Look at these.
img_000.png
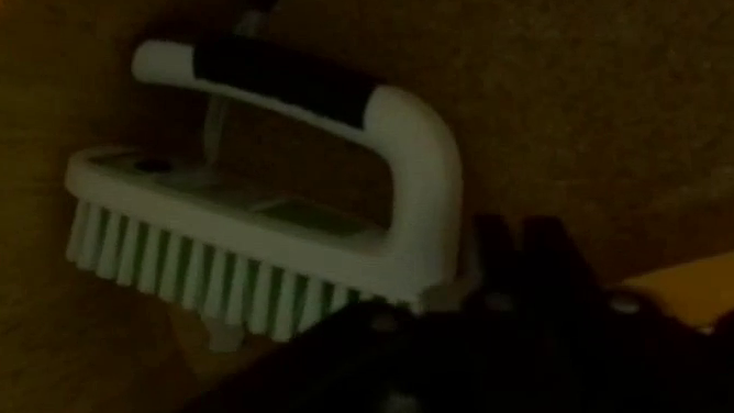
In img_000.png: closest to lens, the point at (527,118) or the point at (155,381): The point at (527,118).
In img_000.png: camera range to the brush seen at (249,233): 19cm.
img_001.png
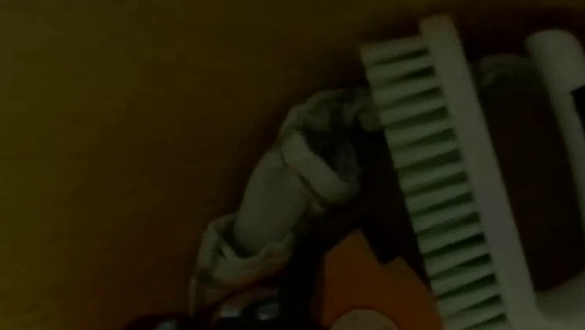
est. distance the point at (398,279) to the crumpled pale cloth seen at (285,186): 5cm.
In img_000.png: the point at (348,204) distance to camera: 21cm.
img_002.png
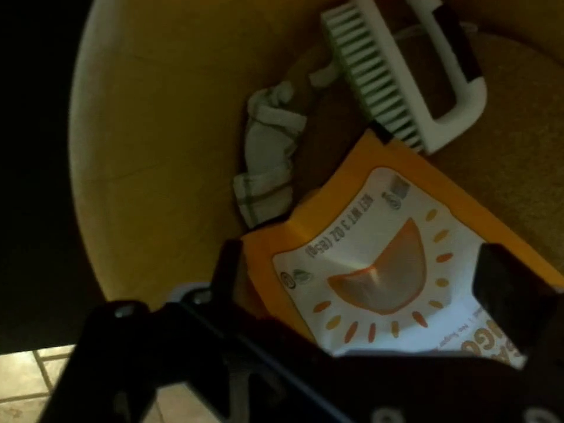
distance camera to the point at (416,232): 23cm.
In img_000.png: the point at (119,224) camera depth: 21cm.
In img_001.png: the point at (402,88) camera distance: 16cm.
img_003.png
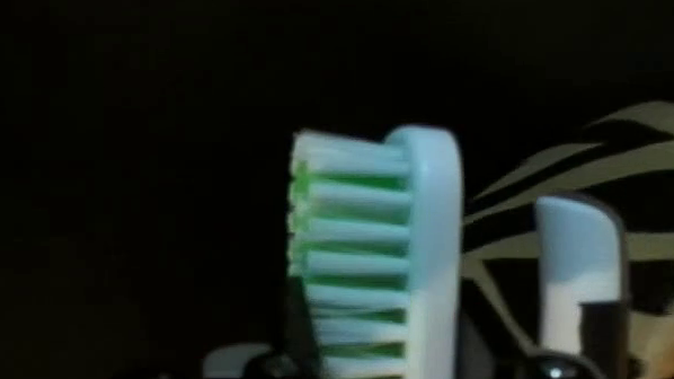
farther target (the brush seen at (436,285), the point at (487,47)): The point at (487,47).
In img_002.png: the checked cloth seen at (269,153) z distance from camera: 28cm.
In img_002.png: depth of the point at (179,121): 21cm.
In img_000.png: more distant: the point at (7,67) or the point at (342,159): The point at (342,159).
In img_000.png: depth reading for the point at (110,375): 24cm.
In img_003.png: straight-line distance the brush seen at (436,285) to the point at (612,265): 4cm.
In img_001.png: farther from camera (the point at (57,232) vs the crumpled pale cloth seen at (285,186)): The crumpled pale cloth seen at (285,186).
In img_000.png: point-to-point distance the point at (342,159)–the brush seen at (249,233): 3cm.
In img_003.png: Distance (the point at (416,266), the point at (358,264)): 1cm.
